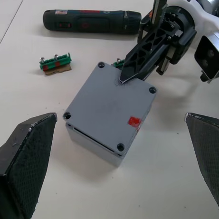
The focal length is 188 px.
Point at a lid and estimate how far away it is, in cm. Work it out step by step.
Pixel: (108, 102)
Opposite edges: (79, 90), (141, 124)
Size in the image = √((141 − 79)² + (124 − 90)²) = 71 px
Physical size ≈ 7.1 cm
Distance from the camera = focal length × physical size / size in the image = 188 × 7.1 / 71 = 18.8 cm
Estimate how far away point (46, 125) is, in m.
0.09
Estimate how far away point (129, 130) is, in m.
0.17
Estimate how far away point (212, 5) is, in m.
0.20
